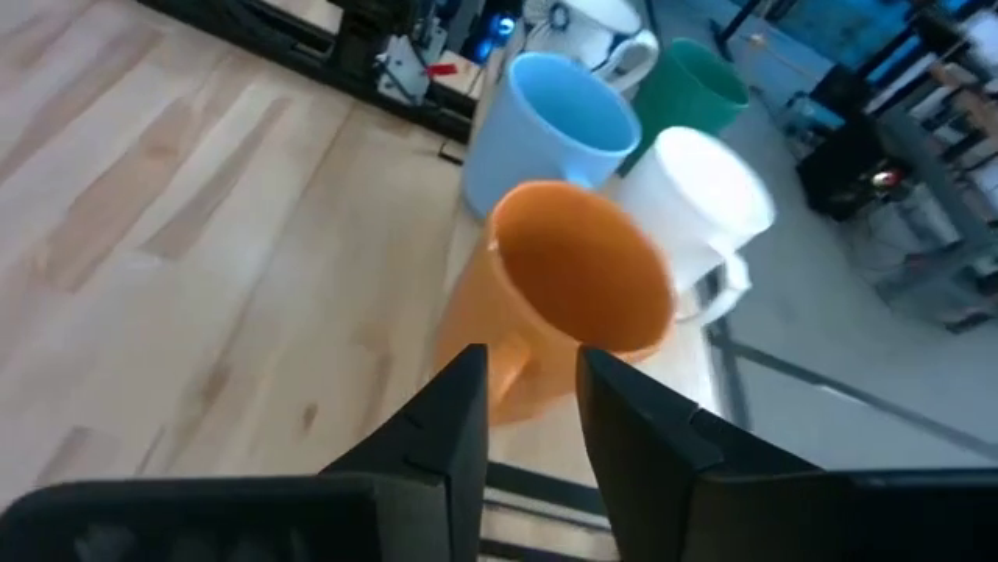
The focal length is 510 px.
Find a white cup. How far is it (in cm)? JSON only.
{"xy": [694, 200], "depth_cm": 28.4}
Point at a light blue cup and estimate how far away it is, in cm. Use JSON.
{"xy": [541, 124], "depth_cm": 26.2}
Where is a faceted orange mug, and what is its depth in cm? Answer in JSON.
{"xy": [563, 283], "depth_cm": 25.4}
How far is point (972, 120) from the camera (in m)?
3.085
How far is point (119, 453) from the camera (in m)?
0.302
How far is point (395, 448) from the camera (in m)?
0.063
